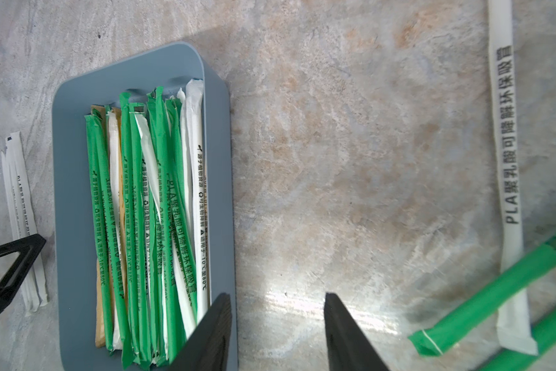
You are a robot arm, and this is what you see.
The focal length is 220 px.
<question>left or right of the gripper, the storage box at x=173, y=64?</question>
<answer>left</answer>
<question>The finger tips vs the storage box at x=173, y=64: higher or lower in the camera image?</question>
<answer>lower</answer>
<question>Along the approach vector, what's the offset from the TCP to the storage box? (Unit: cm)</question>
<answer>13.5 centimetres</answer>
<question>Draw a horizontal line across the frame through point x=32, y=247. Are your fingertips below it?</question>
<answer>yes</answer>
